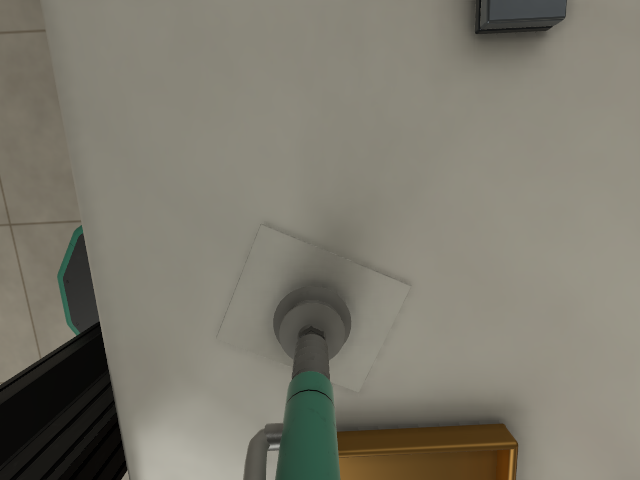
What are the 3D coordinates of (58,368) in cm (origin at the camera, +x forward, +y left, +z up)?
(63.9, 52.1, -25.6)

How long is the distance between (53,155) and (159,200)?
3.986 ft

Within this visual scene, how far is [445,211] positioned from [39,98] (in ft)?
4.493

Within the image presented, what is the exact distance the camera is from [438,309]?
20.2cm

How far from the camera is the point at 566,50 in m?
0.176

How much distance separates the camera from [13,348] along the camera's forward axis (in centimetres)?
119.5

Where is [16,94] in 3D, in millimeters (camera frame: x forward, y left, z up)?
(1035, 979, 470)

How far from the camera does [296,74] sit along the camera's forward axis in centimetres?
17.7

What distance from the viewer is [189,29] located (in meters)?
0.172

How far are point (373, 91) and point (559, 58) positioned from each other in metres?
0.103

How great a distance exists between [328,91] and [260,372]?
17.7 cm

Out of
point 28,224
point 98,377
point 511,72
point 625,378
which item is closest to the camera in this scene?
point 511,72

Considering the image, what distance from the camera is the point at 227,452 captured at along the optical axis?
22.0 centimetres

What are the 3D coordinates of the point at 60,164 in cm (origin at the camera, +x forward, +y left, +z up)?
(107.5, 87.1, 25.3)

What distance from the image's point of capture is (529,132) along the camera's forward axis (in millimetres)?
183

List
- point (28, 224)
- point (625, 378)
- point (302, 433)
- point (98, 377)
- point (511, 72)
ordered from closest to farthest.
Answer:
point (302, 433), point (511, 72), point (625, 378), point (98, 377), point (28, 224)

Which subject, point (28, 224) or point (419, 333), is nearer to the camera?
point (419, 333)

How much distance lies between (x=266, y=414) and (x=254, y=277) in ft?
0.315

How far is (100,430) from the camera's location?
1.537 ft

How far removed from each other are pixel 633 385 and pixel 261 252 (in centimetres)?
26.0

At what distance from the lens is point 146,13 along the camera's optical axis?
171mm

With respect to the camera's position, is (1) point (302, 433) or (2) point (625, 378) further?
(2) point (625, 378)

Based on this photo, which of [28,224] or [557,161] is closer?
[557,161]
